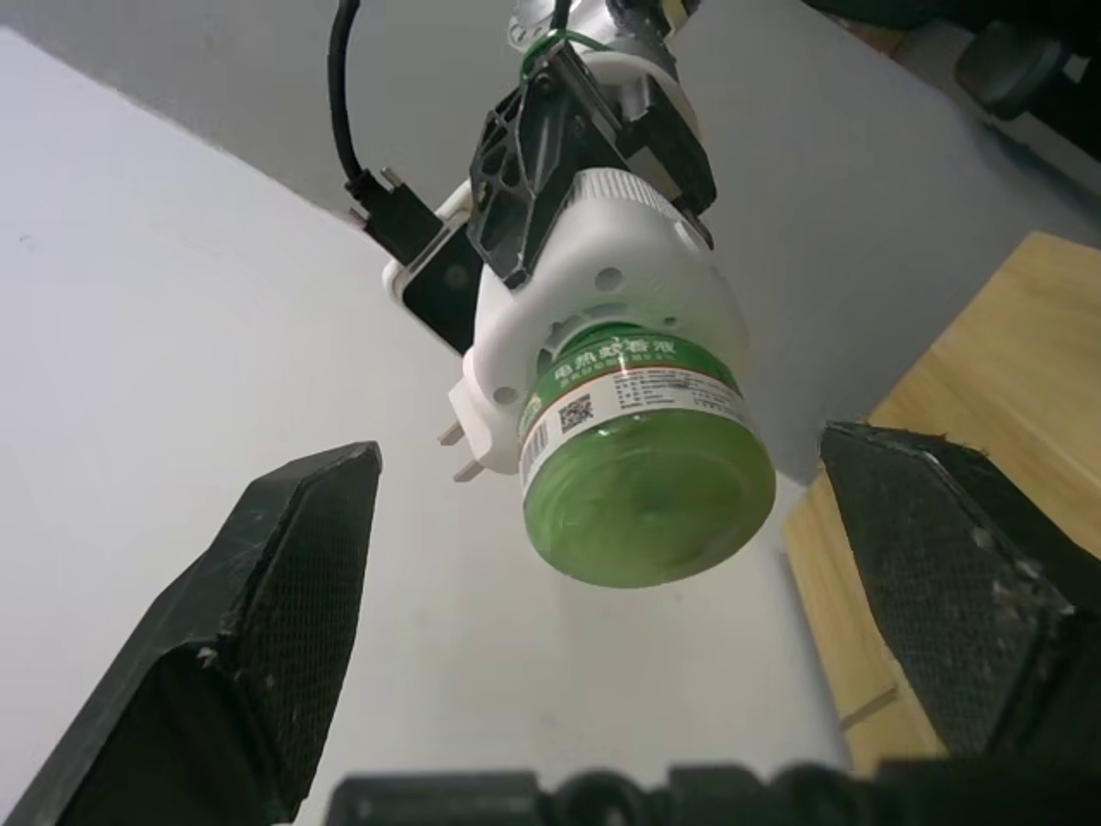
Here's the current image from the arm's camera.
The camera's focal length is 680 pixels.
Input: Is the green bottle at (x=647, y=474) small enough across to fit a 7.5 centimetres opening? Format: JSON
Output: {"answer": true}
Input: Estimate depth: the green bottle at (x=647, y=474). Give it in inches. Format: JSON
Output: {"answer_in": 4.2}
